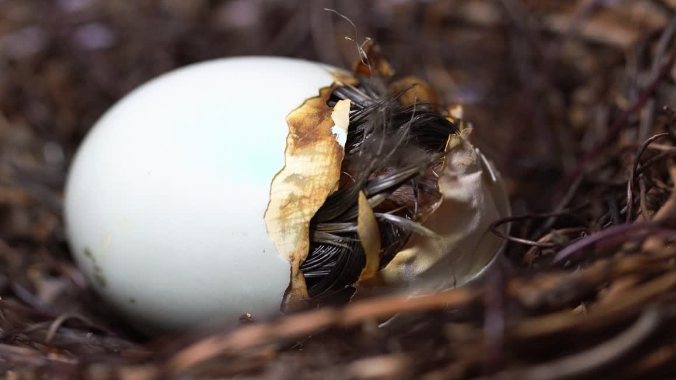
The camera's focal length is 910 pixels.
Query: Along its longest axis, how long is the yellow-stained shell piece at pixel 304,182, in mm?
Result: 29
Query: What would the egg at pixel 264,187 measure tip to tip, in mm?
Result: 58
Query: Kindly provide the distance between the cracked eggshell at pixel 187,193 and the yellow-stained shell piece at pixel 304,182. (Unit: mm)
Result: 17
